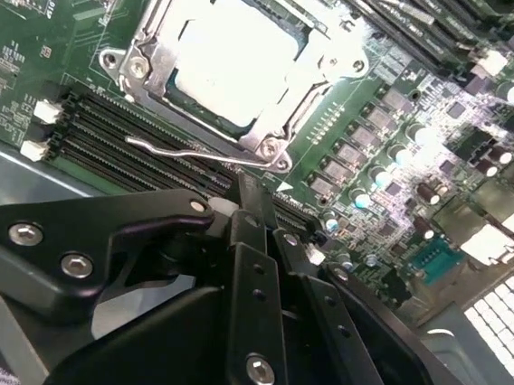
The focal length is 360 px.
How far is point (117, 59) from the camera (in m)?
0.158
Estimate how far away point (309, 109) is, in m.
0.165
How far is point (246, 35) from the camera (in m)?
0.146
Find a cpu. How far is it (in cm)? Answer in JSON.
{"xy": [238, 59], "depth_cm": 15.1}
